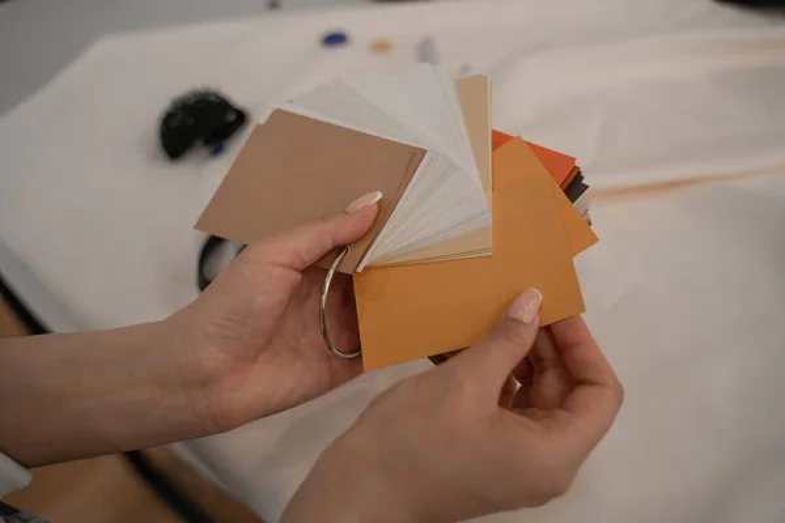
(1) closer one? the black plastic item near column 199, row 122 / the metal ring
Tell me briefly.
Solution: the metal ring
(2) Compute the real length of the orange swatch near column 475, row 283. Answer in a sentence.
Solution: It's 9.7 cm long.
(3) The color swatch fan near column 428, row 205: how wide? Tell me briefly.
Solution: Maybe 14.1 cm.
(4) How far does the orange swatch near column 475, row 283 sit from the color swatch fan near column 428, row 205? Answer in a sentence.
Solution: That's roughly 3.6 cm.
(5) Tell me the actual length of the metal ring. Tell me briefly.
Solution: About 4.2 cm.
